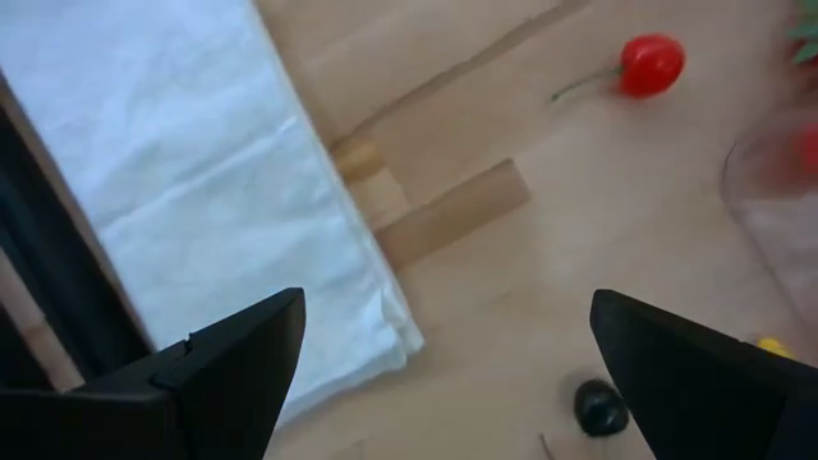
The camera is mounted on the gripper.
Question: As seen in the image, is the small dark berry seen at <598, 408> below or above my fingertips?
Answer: The small dark berry seen at <598, 408> appears below the fingertips in the image.

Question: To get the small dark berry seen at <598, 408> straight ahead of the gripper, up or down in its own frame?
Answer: Go down.

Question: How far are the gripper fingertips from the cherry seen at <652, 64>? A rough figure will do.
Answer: I estimate 14 centimeters.

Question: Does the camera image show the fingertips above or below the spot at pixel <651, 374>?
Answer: The fingertips appear above the spot at pixel <651, 374> in the camera image.

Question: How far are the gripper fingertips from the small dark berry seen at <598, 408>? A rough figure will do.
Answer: I estimate 12 centimeters.

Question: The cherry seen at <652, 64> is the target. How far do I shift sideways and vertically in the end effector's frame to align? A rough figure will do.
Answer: Go 9 centimeters right and 6 centimeters up.

